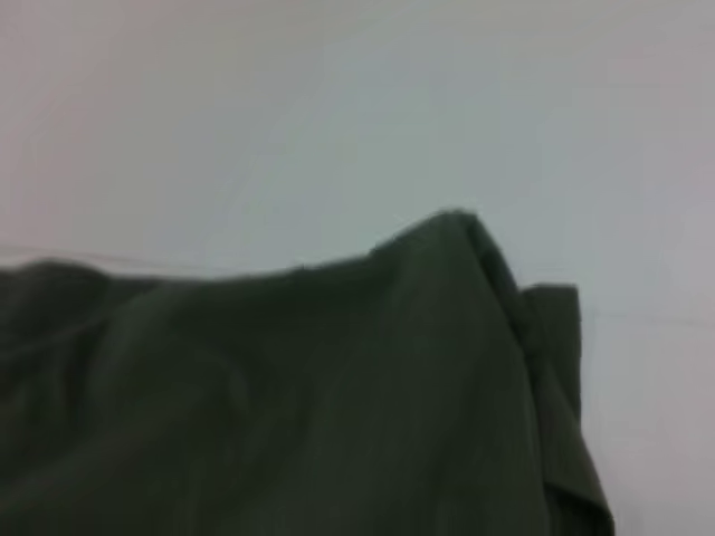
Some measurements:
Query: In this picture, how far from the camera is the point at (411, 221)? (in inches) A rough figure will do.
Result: The depth is 17 in.
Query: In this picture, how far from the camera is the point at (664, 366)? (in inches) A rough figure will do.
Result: The depth is 12 in.
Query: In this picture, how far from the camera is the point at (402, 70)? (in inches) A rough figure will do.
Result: The depth is 23 in.
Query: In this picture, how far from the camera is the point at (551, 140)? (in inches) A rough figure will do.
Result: The depth is 19 in.
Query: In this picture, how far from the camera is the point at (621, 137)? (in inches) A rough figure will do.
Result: The depth is 18 in.
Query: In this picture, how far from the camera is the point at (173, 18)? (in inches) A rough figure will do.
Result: The depth is 31 in.
